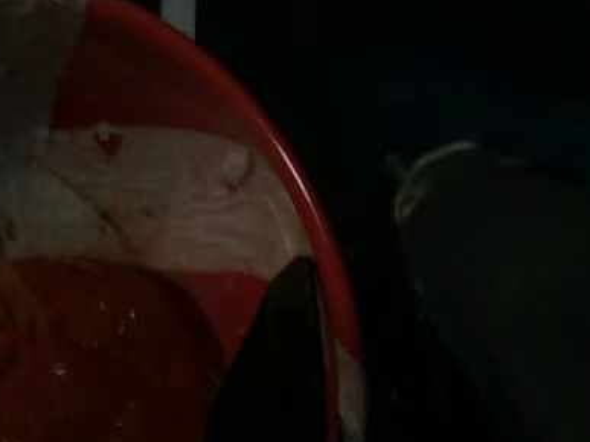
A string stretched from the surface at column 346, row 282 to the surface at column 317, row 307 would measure 0.5cm.
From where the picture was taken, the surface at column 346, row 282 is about 7.9cm away.
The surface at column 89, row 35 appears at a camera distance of 9.2cm.
